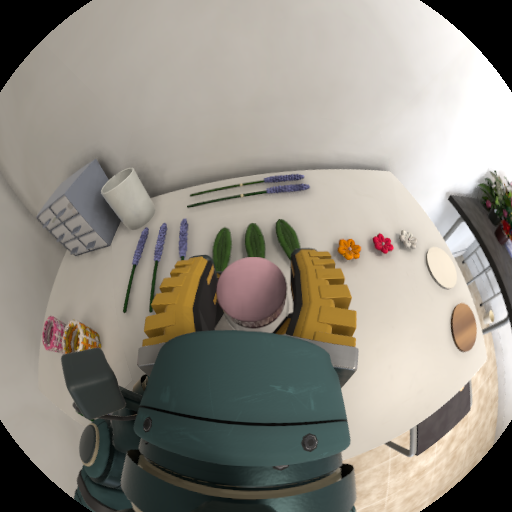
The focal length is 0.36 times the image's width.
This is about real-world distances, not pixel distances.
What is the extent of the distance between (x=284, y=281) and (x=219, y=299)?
0.044 metres

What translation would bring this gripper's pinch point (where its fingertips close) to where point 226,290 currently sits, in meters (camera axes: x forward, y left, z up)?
(0.001, 0.017, -0.007)

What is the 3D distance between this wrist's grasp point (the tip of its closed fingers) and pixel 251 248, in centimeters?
12.2

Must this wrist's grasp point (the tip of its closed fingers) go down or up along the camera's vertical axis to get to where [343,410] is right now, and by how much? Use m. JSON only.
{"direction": "down", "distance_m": 0.027}

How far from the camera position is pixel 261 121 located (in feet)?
0.895

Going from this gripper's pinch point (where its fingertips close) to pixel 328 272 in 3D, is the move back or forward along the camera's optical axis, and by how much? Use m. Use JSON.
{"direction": "back", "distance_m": 0.029}

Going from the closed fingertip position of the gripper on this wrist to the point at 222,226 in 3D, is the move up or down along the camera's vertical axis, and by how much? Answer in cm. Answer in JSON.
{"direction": "up", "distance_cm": 6.2}

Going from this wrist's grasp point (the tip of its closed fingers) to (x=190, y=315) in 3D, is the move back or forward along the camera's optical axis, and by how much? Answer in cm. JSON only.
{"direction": "back", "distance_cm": 4.3}

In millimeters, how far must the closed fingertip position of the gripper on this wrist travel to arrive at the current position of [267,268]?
15

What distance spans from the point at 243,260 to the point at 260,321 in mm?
45

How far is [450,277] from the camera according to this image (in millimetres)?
177

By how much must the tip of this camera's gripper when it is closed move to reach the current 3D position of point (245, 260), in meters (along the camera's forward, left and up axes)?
(0.013, 0.005, 0.013)

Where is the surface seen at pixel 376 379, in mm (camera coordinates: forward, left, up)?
(139, -133, -136)

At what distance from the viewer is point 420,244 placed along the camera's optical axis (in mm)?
224

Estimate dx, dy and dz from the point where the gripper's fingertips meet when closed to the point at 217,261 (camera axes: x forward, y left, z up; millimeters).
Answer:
(114, 47, 9)

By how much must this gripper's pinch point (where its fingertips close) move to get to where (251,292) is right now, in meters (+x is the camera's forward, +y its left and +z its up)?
(-0.001, 0.001, -0.008)

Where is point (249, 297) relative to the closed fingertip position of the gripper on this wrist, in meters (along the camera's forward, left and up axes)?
(-0.003, 0.002, -0.011)

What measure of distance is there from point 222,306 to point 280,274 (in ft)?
0.143

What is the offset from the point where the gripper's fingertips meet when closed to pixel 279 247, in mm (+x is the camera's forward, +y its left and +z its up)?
(131, -34, 27)

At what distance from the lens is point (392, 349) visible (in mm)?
153
